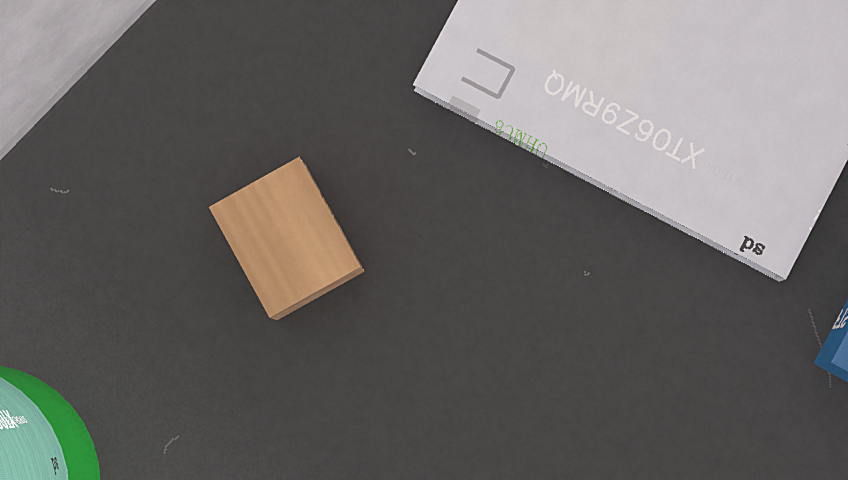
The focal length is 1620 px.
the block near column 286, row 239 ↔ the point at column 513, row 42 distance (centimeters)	9.2
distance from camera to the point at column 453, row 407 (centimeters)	50.0
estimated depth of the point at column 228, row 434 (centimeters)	50.1
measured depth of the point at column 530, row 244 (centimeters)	50.4
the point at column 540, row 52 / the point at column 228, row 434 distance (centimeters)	15.2
